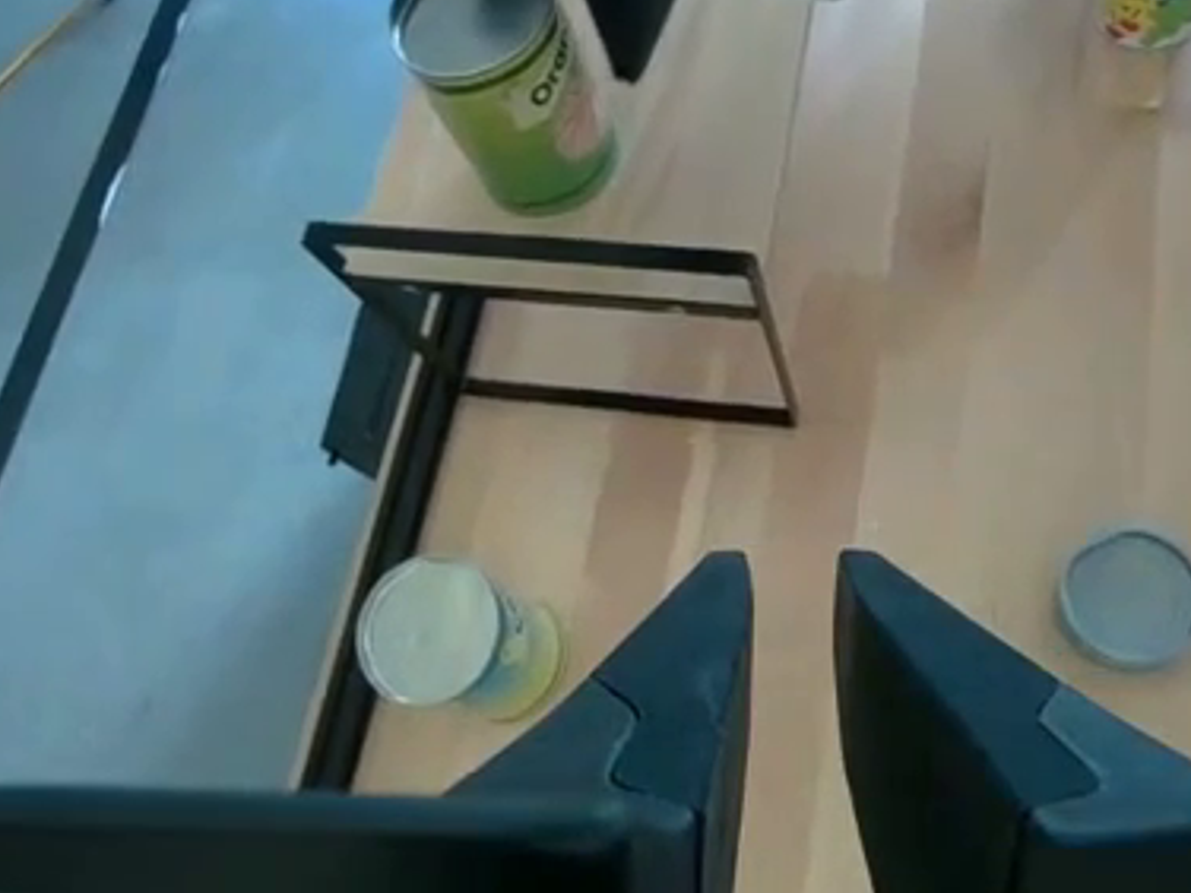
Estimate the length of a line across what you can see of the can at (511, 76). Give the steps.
True span ≈ 6.3 cm
Edge pixels: (441, 121), (575, 36)
Span in the image = √((575 - 441)² + (121 - 36)²) = 159 px
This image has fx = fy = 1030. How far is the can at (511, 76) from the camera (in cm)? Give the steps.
Distance from the camera = focal length · true span / span in the image = 1030 · 6.3 / 159 = 40.8 cm
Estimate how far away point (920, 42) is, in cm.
63.9
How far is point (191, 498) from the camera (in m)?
1.608
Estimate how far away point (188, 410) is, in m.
1.668
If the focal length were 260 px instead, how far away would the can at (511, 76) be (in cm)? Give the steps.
Distance from the camera = focal length · true span / span in the image = 260 · 6.3 / 159 = 10.3 cm
